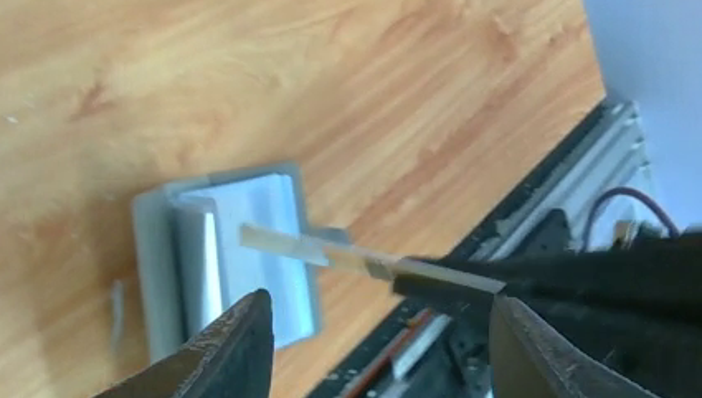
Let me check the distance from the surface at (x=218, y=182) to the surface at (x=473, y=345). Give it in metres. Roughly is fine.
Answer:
0.25 m.
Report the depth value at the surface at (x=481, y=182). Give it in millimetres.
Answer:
562 mm.
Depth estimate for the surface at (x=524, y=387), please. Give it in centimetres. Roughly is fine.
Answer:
11 cm.
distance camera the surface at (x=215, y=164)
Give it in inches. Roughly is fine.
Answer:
15 in.
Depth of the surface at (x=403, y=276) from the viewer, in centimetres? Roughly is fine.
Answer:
25 cm.
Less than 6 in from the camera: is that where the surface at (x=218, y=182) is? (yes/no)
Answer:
No.
